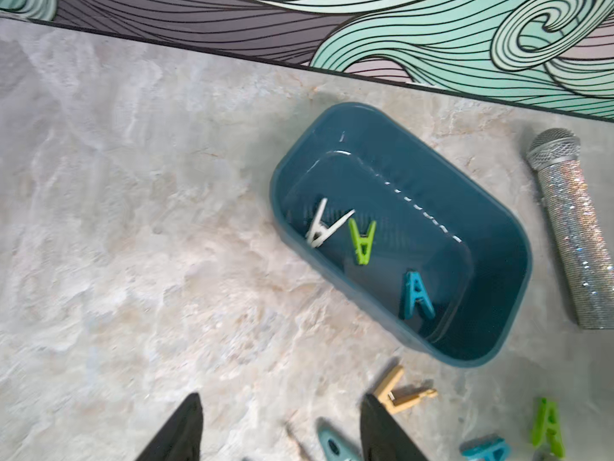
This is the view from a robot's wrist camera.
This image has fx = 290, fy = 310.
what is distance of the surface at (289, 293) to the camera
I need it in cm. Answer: The camera is 29.4 cm from the surface at (289, 293).
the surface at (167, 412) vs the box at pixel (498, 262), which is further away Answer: The box at pixel (498, 262), by depth.
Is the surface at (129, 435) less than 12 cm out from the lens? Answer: No
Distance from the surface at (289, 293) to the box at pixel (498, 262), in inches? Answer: It's about 8.6 in.
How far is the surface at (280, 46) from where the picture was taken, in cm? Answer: Looks like 38.8 cm.
